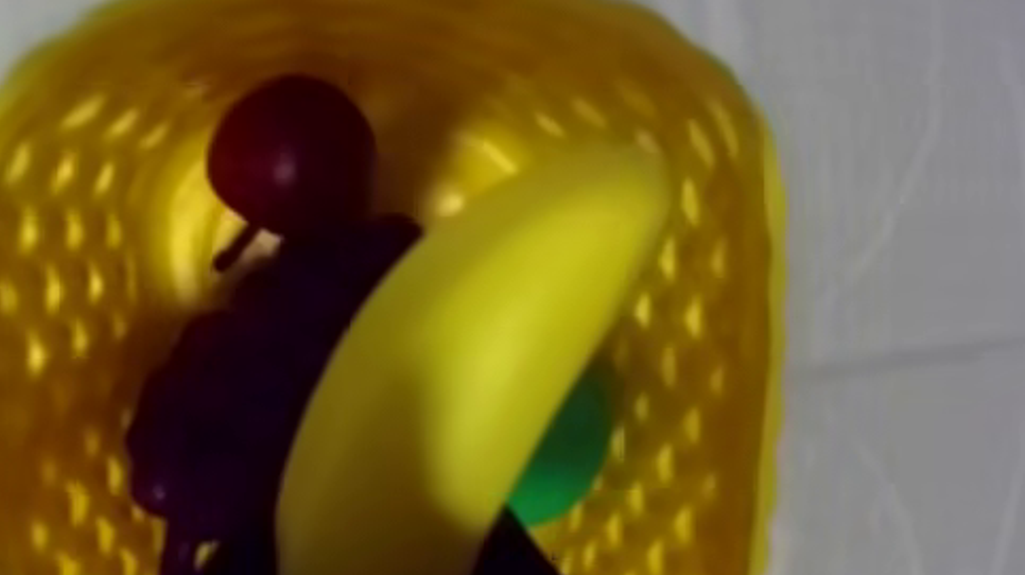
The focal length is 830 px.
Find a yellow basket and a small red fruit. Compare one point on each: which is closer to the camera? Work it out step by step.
Yellow basket: at (30, 225), depth ≈ 17.4 cm
Small red fruit: at (291, 149), depth ≈ 21.0 cm
Depths: 17.4 < 21.0
Answer: yellow basket
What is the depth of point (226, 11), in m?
0.154
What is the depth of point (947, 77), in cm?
27.4
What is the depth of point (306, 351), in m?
0.213
